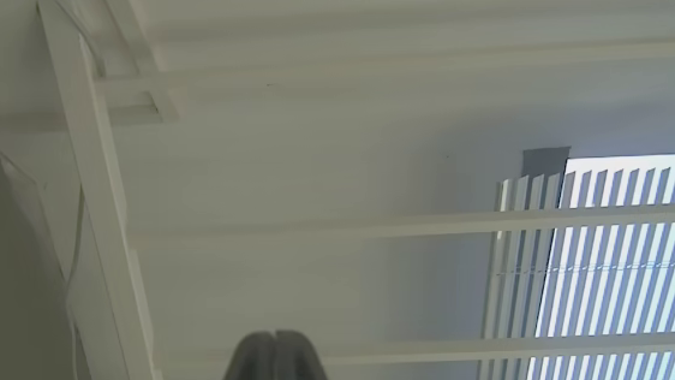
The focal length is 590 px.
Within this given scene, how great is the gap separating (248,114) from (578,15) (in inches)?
16.78

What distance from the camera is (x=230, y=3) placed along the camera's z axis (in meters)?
0.647

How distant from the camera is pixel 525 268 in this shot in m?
0.883

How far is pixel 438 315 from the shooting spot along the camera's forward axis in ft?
3.366

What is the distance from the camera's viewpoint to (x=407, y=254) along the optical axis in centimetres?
97.4

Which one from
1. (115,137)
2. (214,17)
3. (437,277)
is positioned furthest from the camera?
(437,277)

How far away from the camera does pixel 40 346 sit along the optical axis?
2.797 feet

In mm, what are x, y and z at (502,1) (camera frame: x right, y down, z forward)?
(178, -203, 686)

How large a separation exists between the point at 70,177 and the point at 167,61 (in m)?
0.275

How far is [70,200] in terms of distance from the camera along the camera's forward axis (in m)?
0.871

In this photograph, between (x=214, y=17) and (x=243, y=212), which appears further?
(x=243, y=212)

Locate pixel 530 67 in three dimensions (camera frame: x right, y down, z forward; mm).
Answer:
(253, -159, 828)

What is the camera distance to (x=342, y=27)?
2.285 feet

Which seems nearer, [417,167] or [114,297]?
[114,297]

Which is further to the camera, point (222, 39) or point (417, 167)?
point (417, 167)

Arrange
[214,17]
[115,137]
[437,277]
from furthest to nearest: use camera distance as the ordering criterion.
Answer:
[437,277], [115,137], [214,17]

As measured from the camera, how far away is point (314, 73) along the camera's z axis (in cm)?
71.3

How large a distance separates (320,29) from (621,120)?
1.509ft

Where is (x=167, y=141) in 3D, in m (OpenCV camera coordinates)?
(-0.248, -0.072, 0.854)

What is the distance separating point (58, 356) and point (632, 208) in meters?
0.883

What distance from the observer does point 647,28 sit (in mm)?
748

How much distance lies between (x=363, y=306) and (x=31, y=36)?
0.651m

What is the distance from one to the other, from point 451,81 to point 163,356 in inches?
21.83
